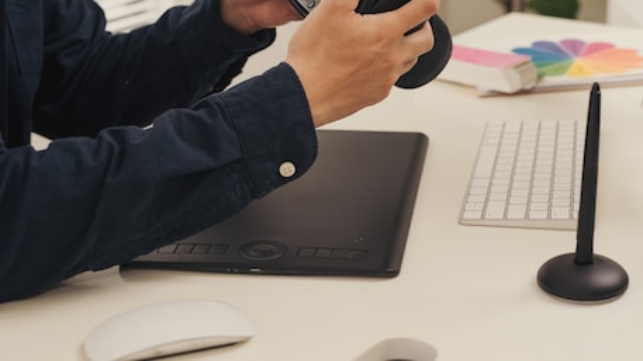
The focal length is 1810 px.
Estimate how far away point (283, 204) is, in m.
1.572
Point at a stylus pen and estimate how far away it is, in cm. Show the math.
Pixel: (588, 181)
Opposite edges: (584, 263), (595, 83)
Apparent size = sqrt((595 - 584)^2 + (263 - 83)^2) = 180 px
True size ≈ 14.1 cm
Distance = focal length * true size / apparent size = 1810 * 14.1 / 180 = 141.8 cm
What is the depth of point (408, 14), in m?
1.434
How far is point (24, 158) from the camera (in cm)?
140.4
